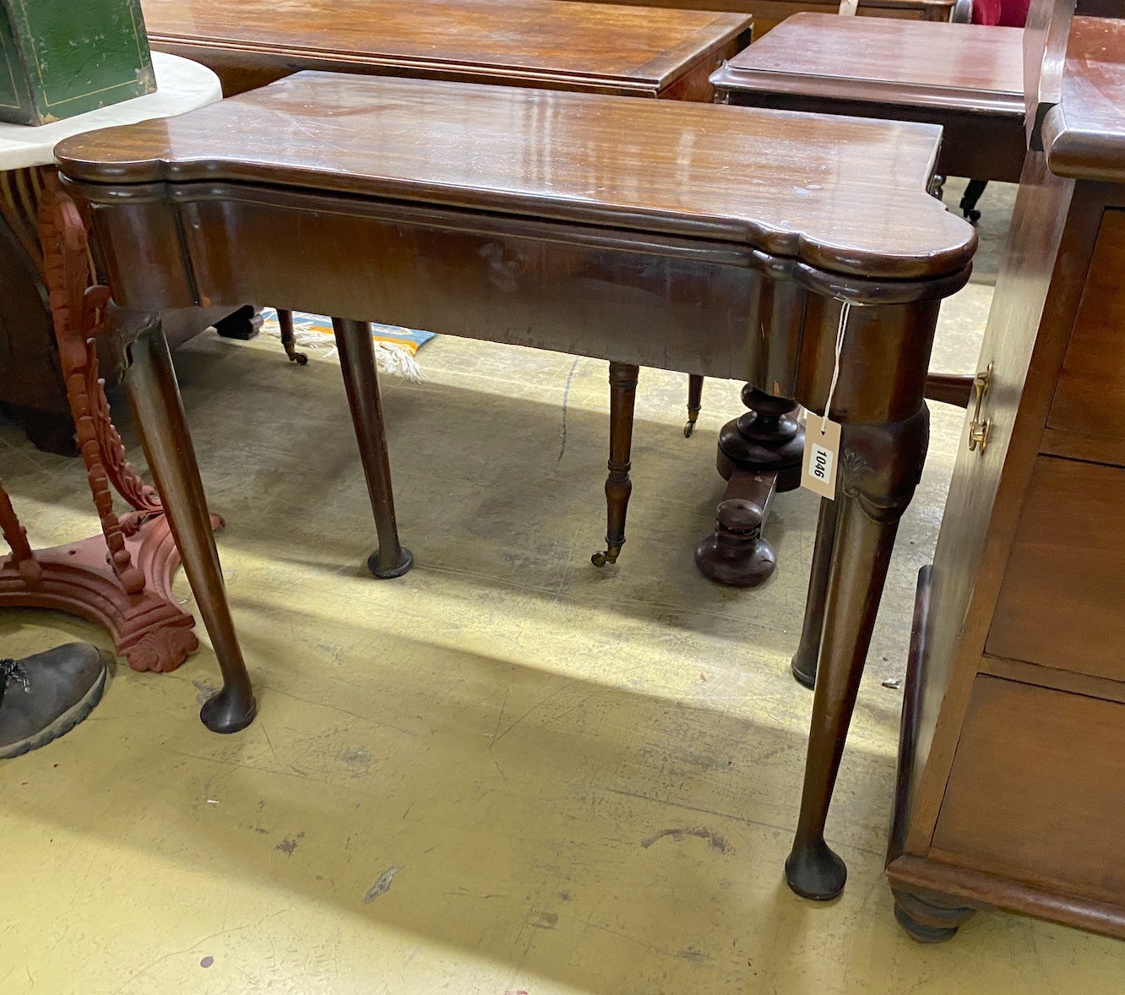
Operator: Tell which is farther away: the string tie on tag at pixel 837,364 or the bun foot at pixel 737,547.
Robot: the bun foot
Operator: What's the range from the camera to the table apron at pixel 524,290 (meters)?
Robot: approximately 1.32 m
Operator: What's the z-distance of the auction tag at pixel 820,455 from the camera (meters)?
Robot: approximately 1.29 m
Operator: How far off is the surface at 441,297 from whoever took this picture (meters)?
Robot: approximately 1.36 m
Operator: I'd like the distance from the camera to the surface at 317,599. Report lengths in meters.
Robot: approximately 1.99 m
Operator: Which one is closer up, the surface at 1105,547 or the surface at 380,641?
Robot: the surface at 1105,547
